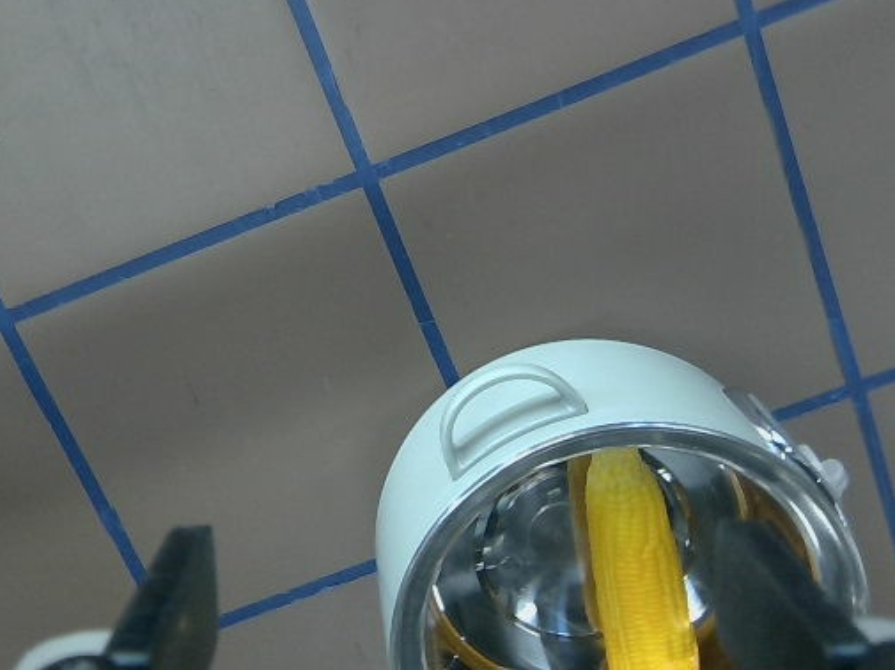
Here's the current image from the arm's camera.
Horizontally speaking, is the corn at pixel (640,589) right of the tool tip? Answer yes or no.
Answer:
yes
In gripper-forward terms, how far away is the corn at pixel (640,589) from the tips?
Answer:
26.4 centimeters
